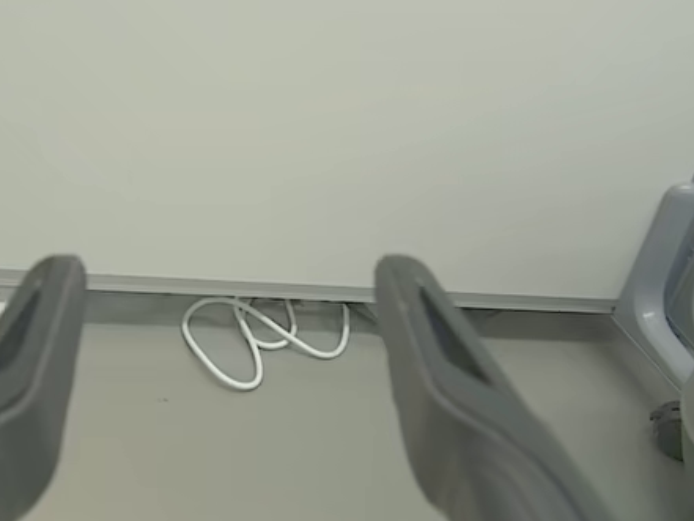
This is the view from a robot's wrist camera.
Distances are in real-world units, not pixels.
The straight-line distance between the spot at pixel <169, 210> and the spot at pixel <224, 260> is 89 mm.
The straight-line distance between the spot at pixel <494, 134> and the spot at pixel <255, 155> is 251 mm.
The straight-line distance between the spot at pixel <636, 326> and the spot at pixel <488, 271> is 195 mm.
The estimated depth of the spot at pixel <169, 210> from the camera is 795 mm.
By my estimate, the spot at pixel <488, 271> is 922 mm from the camera.
From the viewpoint of this photo, the spot at pixel <677, 219> is 923 mm away.
The spot at pixel <255, 155> is at a depth of 779 mm.
From where the picture was taken, the spot at pixel <636, 326> is about 961 mm away.
